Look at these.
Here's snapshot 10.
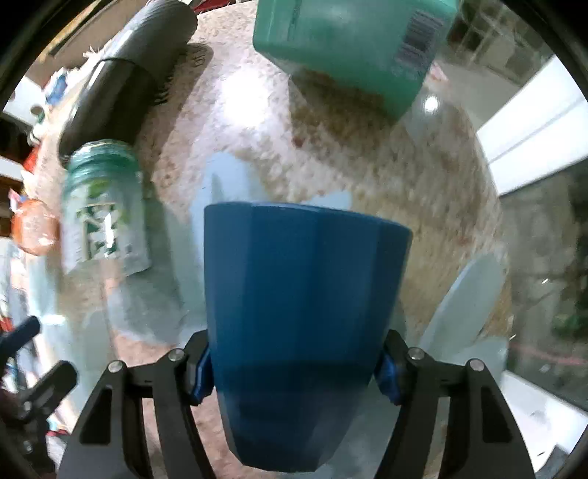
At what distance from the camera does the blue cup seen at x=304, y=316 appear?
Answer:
Approx. 5.4 centimetres
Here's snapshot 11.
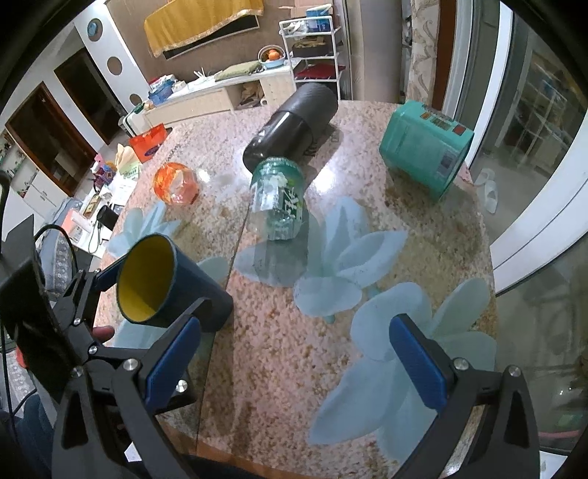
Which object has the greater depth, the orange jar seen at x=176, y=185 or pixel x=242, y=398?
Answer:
The orange jar seen at x=176, y=185
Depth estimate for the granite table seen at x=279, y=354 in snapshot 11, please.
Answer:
Approx. 21.3 centimetres
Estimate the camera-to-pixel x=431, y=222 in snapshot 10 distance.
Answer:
Approx. 12.1 centimetres
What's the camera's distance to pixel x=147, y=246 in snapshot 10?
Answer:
Approx. 13.5 centimetres
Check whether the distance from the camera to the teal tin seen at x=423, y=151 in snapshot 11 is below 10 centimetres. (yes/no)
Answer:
No
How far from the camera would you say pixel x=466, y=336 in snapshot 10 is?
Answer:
Approx. 11.4 centimetres
